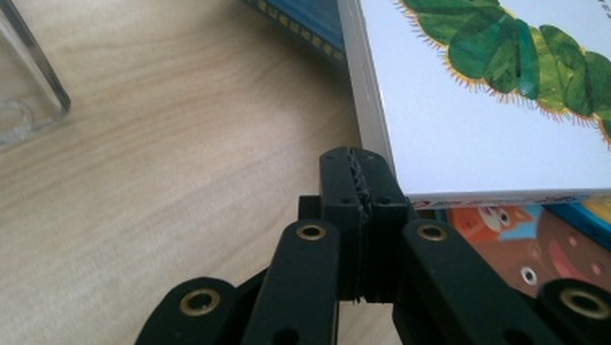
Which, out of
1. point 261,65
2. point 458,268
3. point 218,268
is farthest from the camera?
point 261,65

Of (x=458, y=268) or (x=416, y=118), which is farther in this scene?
(x=416, y=118)

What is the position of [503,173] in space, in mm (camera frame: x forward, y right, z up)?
(95, 55, 0)

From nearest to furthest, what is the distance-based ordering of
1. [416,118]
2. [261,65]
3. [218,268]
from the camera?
[416,118] → [218,268] → [261,65]

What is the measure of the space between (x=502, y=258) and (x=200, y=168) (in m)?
0.108

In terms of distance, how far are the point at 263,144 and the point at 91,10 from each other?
0.289 ft

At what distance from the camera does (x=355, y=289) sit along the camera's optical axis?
0.080 meters

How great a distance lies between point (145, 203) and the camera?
0.117 m

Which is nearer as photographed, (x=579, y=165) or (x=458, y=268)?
(x=458, y=268)

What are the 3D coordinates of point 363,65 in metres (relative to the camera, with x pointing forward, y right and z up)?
(0.102, 0.017, 0.031)

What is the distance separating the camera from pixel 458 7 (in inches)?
4.64

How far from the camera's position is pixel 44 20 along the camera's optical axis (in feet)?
0.441

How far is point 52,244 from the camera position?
0.349ft

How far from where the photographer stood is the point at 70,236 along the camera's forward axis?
4.26 inches

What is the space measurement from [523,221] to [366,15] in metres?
0.090

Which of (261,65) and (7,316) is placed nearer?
(7,316)

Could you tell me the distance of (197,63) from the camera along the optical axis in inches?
5.61

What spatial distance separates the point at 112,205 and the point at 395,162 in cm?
9.0

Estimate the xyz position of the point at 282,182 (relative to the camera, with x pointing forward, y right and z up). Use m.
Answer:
(0.131, -0.008, -0.004)

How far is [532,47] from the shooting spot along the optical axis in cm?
11.8

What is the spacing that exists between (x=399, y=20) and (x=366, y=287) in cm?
7.9

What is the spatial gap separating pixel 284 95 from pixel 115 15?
0.247 ft

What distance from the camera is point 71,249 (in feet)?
0.351
